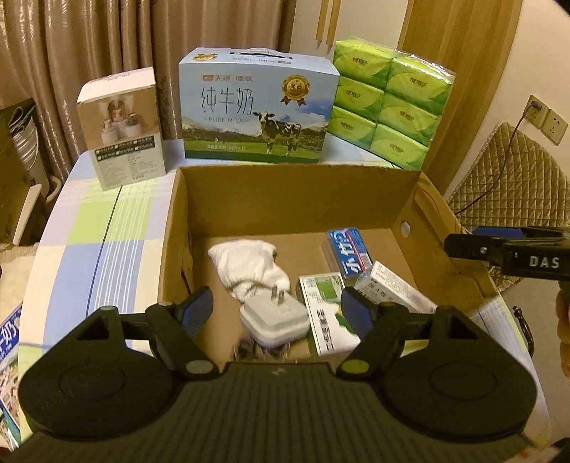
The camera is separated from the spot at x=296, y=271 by 366 millimetres.
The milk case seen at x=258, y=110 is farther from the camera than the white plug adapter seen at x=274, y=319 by 182 millimetres.
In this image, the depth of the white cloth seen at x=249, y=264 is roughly 310 millimetres.
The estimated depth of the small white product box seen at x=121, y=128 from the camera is 360 millimetres.
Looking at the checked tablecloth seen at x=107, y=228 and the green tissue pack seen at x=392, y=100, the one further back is the green tissue pack.
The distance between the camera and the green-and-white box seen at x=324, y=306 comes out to 301 millimetres.
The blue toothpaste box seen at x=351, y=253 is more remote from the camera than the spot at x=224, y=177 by 51 millimetres.
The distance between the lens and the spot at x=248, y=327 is 269 millimetres.
